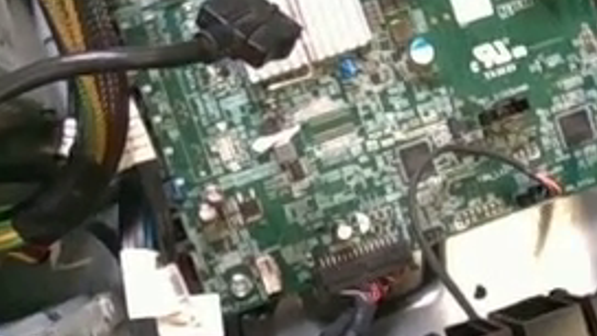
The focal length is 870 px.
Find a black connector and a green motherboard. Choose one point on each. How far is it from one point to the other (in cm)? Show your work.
Black connector: pixel (246, 27), depth ~ 22.8 cm
Green motherboard: pixel (490, 49), depth ~ 30.5 cm
Offset in the image plane ~ 8.2 cm
Depth offset = 30.5 - 22.8 = 7.7 cm
Straight-line distance = sqrt(offset in the image plane**2 + depth offset**2) = sqrt(8.2**2 + 7.7**2) = 11.2 cm
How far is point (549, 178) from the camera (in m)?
0.292
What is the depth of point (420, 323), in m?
0.325
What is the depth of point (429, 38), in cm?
30.3
